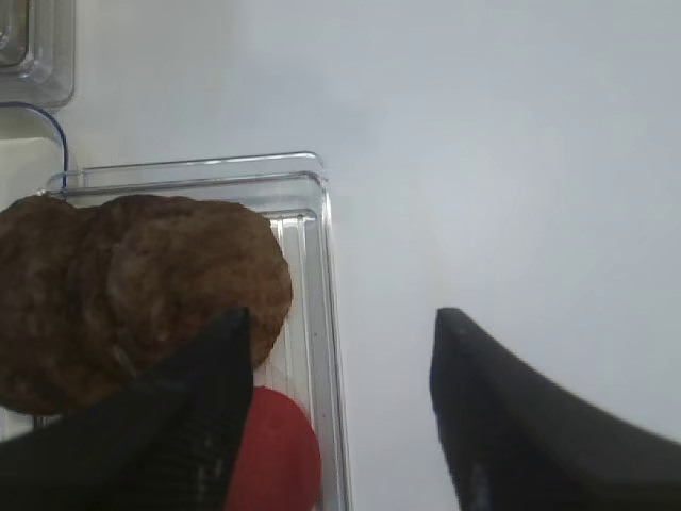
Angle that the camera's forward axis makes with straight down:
7°
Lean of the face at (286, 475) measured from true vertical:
66°
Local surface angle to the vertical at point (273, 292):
47°
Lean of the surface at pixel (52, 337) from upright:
32°
